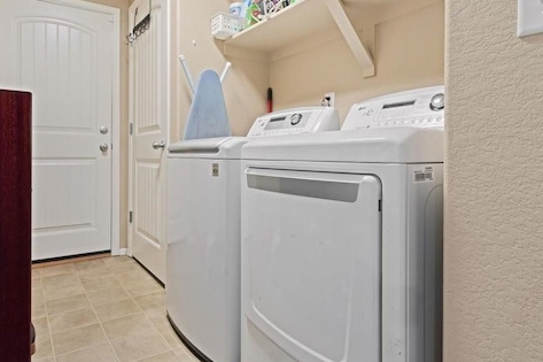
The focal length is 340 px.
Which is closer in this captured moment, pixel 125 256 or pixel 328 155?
pixel 328 155

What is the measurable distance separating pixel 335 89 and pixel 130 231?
209 centimetres

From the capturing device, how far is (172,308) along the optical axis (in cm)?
174

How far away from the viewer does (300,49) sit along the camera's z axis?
214cm

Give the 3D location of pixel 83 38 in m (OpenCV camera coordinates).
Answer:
(-1.59, -1.20, 2.71)

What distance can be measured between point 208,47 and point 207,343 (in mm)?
1653

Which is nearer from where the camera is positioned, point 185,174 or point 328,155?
point 328,155

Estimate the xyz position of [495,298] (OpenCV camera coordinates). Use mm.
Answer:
(404, 211, 678)

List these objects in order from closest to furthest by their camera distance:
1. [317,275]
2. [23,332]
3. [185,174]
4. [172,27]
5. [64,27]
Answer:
[23,332]
[317,275]
[185,174]
[172,27]
[64,27]

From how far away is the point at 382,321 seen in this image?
825 mm

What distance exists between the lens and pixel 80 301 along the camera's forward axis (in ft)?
6.68

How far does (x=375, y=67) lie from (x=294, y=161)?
0.99m

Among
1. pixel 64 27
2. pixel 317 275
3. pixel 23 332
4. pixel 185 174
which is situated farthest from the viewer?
pixel 64 27

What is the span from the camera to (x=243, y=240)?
1.26 metres

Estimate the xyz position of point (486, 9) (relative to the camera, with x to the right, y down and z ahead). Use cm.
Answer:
(39, -32, 65)

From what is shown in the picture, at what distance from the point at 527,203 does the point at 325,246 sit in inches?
17.4

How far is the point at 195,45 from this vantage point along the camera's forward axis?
6.73 ft

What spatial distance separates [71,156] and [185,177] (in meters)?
1.72

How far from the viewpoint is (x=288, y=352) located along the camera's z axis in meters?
1.05

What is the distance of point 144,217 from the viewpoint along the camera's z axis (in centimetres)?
263

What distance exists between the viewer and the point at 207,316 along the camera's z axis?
1.45m

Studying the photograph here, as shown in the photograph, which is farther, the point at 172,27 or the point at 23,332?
the point at 172,27

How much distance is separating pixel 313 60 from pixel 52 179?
7.33 feet
